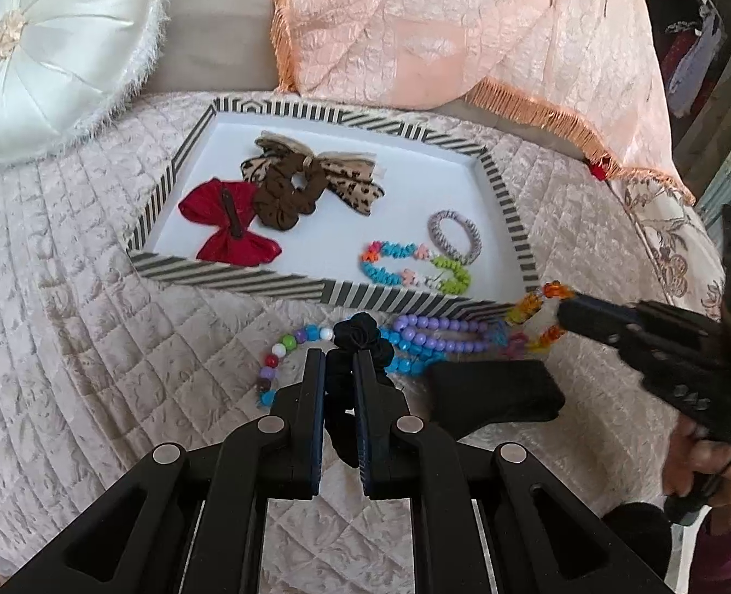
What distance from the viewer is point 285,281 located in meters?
0.220

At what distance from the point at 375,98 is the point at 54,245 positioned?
0.438 metres

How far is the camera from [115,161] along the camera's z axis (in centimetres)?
27.6

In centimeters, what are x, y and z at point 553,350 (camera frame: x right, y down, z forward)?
(17.9, 5.2, 28.1)

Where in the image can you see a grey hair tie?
[455,234]

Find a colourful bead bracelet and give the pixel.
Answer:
[417, 269]

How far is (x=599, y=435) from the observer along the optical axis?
24.3 centimetres

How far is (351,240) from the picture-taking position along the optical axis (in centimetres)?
28.6

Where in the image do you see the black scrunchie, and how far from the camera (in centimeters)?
[356, 339], 14.7 centimeters

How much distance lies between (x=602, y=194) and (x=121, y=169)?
75.8 cm

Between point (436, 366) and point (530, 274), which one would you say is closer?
point (436, 366)

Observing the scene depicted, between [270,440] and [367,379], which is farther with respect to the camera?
[367,379]

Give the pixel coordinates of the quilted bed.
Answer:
(39, 305)

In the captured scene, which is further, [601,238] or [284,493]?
[601,238]

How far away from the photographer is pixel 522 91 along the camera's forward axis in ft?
1.372

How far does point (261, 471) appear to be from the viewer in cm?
6.6

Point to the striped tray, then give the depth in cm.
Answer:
[241,284], 22.6 cm

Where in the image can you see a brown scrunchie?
(285, 196)

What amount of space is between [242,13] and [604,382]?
637 mm

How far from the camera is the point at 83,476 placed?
138 millimetres

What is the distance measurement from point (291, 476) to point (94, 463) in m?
0.186

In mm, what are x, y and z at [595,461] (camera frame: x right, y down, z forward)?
(213, 151, 229)

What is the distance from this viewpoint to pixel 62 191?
0.238 meters
